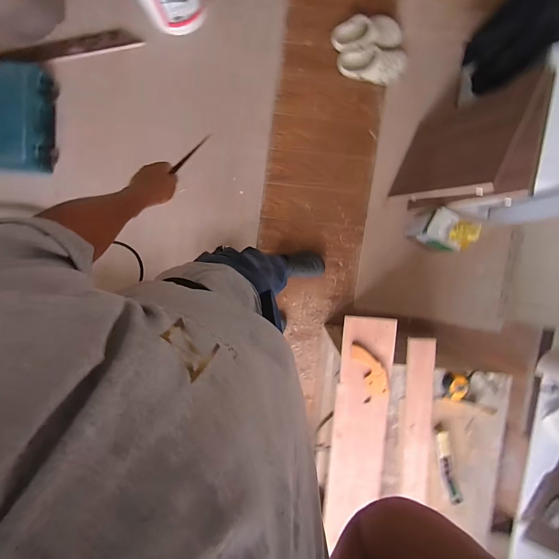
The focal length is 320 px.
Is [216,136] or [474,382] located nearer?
[474,382]

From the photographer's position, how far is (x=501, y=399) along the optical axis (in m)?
0.93

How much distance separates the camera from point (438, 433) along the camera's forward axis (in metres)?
0.92

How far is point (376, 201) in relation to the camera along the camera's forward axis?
1368 mm

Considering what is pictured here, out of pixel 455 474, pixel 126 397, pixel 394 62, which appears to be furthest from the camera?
pixel 394 62

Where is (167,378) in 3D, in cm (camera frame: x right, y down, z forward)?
(-6.2, 5.5, 17.7)

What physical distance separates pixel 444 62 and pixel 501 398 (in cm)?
128.1

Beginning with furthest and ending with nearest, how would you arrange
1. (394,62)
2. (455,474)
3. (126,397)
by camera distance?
(394,62) > (455,474) > (126,397)

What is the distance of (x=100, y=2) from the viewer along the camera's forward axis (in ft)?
4.51

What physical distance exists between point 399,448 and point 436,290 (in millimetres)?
695

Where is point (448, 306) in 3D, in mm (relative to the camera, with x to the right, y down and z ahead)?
(734, 116, 1387)

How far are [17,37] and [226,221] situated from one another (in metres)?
1.19

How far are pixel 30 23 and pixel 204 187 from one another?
3.216ft

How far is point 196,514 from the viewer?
0.14 meters

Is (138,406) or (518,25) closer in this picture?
(138,406)

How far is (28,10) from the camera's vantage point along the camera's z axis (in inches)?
50.96

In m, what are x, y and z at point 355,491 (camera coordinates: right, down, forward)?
(0.224, 0.623, 0.938)

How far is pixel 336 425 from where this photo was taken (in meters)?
0.94

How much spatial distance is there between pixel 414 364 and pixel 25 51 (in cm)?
181.0

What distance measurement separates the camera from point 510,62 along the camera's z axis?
1.04 meters

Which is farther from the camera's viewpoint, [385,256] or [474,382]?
[385,256]

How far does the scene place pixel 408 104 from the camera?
131.3 centimetres

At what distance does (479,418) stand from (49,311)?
1.12 m
